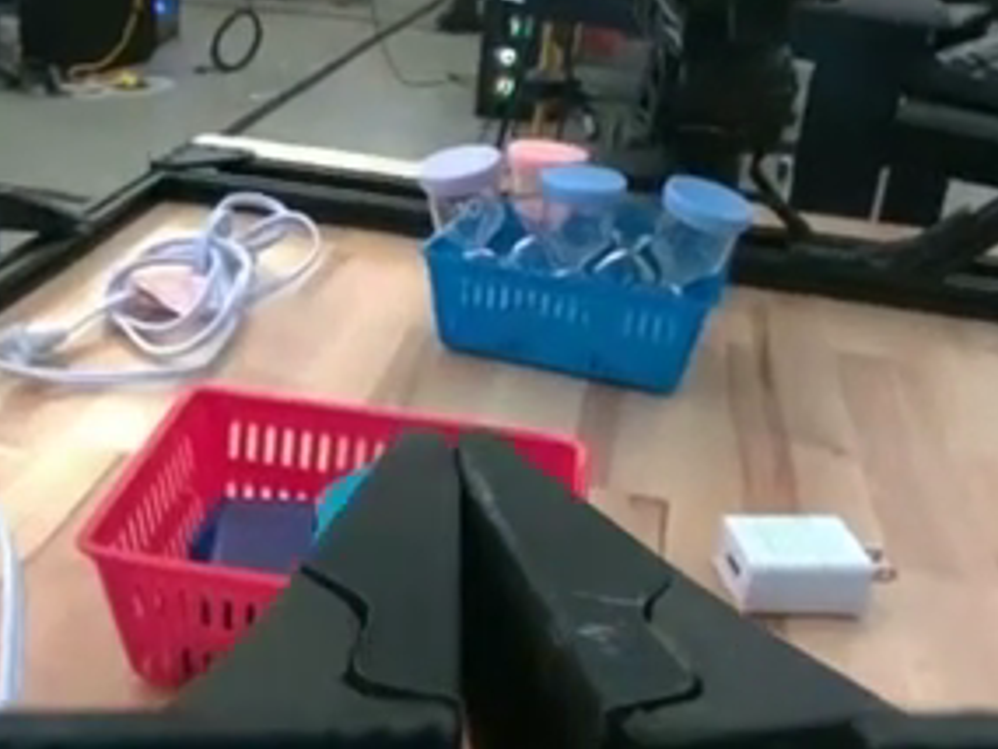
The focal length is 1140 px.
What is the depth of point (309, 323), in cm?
63.7
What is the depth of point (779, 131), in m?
0.69
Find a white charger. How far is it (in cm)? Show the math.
Location: (793, 561)
Opposite edges: (716, 565), (880, 565)
Size in pixels = 880 - 716 = 164 px
Actual size: about 5.8 cm
Depth = focal length * actual size / size in pixels = 1140 * 5.8 / 164 = 40.3 cm
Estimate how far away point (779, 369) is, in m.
0.62
